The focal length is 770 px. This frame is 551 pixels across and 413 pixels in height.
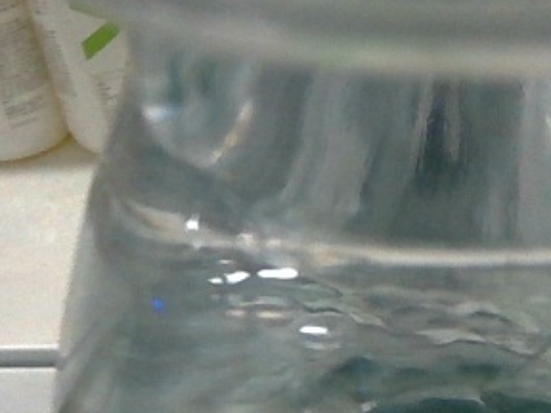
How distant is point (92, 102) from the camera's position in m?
0.401

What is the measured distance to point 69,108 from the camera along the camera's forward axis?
0.412 meters

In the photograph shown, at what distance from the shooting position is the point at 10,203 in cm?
40.3

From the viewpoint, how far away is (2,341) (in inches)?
12.37

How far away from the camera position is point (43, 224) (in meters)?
0.383

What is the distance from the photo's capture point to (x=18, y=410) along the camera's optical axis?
1.034 ft

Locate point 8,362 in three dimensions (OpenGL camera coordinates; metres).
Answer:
(-0.107, -0.063, -0.312)

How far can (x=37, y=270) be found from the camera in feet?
1.152

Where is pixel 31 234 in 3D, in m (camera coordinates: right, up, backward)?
(-0.119, -0.014, -0.378)

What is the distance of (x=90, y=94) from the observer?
15.69 inches

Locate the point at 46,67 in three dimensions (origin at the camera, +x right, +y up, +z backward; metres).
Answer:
(-0.121, 0.073, -0.415)

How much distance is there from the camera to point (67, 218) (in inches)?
15.14
